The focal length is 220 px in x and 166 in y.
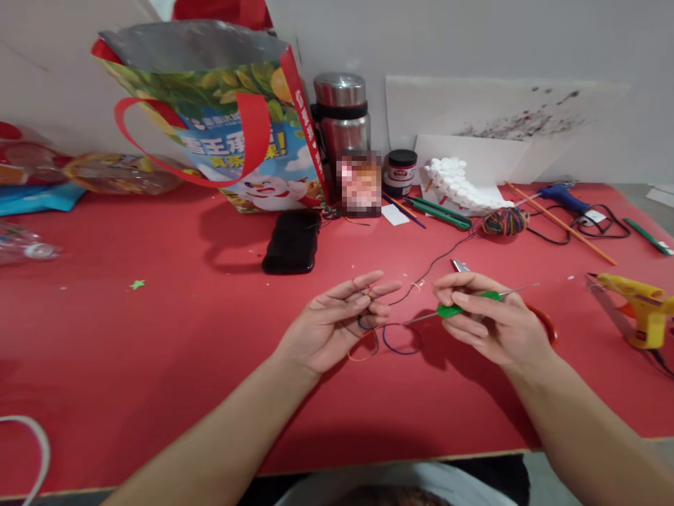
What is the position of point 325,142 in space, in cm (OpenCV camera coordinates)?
(-1.4, -23.9, 37.5)

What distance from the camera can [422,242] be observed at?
38.5cm

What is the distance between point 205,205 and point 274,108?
1.066ft

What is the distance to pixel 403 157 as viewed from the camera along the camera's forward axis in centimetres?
39.4

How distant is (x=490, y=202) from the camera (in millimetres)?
380

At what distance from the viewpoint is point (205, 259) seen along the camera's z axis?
1.369 ft

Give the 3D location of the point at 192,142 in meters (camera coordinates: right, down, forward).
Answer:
(-0.162, -0.170, 0.301)

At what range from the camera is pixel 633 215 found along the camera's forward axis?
0.35m

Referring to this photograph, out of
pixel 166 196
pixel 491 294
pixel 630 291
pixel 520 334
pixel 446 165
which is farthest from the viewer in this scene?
pixel 166 196

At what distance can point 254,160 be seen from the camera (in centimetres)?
24.7

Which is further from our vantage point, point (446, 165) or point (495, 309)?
point (446, 165)

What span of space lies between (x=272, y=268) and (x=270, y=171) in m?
0.19

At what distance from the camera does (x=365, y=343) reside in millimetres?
292

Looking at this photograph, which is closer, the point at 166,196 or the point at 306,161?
the point at 306,161

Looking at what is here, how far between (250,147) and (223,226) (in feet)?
0.94

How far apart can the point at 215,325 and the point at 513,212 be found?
0.50 metres

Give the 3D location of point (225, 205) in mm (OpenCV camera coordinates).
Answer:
(-218, -128, 514)

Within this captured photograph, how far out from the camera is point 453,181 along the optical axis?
377 millimetres

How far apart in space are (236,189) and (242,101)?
0.627 feet

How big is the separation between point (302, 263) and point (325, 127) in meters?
0.28

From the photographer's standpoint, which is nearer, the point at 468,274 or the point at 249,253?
the point at 468,274

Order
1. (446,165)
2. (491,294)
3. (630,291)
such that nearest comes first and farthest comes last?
(491,294)
(630,291)
(446,165)

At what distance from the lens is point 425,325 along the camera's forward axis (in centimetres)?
29.3
